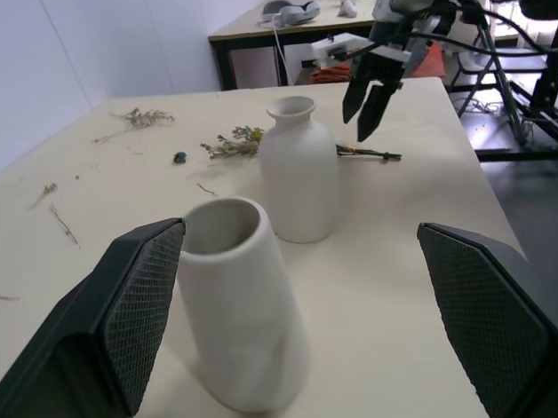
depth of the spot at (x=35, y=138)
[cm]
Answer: Approximately 67.4 centimetres.
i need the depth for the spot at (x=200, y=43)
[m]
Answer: The camera is 1.138 metres from the spot at (x=200, y=43).
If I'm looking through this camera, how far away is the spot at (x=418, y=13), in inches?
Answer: I'd say 13.4 inches.
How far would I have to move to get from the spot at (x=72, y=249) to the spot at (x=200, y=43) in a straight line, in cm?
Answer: Somewhere around 94.8 centimetres.
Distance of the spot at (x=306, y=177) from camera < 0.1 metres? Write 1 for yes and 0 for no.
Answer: 0
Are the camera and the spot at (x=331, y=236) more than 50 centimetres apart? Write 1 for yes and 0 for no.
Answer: 0
